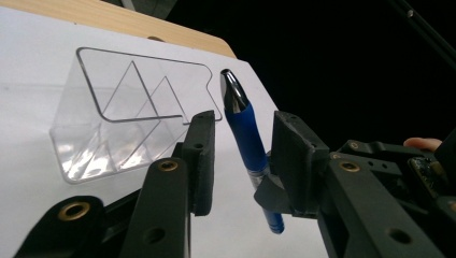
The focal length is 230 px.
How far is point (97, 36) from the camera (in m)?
0.312
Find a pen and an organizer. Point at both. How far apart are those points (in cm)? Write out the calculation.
Pen: at (240, 114), depth ≈ 9.6 cm
Organizer: at (134, 96), depth ≈ 23.6 cm
Difference across the image ≈ 10.3 cm
Depth difference = 23.6 - 9.6 = 14.0 cm
Straight-line distance = √(difference across the image² + depth difference²) = √(10.3² + 14.0²) = 17.4 cm
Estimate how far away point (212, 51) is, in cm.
55.2
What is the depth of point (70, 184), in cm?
20.1
